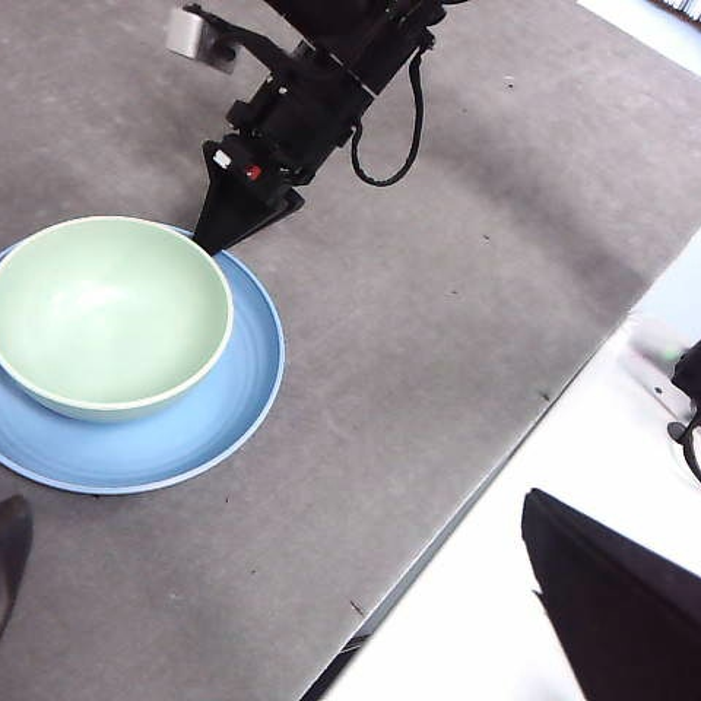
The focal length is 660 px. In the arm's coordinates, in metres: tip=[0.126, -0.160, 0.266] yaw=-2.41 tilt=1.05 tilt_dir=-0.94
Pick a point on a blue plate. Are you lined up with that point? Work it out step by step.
Blue plate: at (249, 359)
Where the gripper would land, going straight down: below the image
Offset right in the image ≈ 0.019 m
Offset up in the image ≈ 0.218 m
Image right, in the arm's axes = (cos(yaw), sin(yaw)) = (cos(-2.41), sin(-2.41)) = (-0.744, -0.668)
Image up, in the arm's axes = (-sin(yaw), cos(yaw)) = (0.668, -0.744)
Move = offset right × image right + offset up × image up = 0.019 × (-0.744, -0.668) + 0.218 × (0.668, -0.744) = (0.131, -0.175) m
New position = tip + move = (0.126, -0.160) + (0.131, -0.175) = (0.257, -0.335) m
Distance to move = √(0.131² + (-0.175)²) = 0.219 m
Lined up (within 0.02 m)? 0.219 ≥ 0.02, so no
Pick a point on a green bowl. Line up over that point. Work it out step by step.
Green bowl: at (105, 314)
Where the gripper would land, going straight down: below the image
Offset right in the image ≈ -0.078 m
Offset up in the image ≈ 0.248 m
Image right, in the arm's axes = (cos(yaw), sin(yaw)) = (cos(-2.41), sin(-2.41)) = (-0.744, -0.668)
Image up, in the arm's axes = (-sin(yaw), cos(yaw)) = (0.668, -0.744)
Move = offset right × image right + offset up × image up = -0.078 × (-0.744, -0.668) + 0.248 × (0.668, -0.744) = (0.224, -0.132) m
New position = tip + move = (0.126, -0.160) + (0.224, -0.132) = (0.350, -0.292) m
Distance to move = √(0.224² + (-0.132)²) = 0.260 m
Lined up already (within 0.02 m)? 0.260 ≥ 0.02, so no
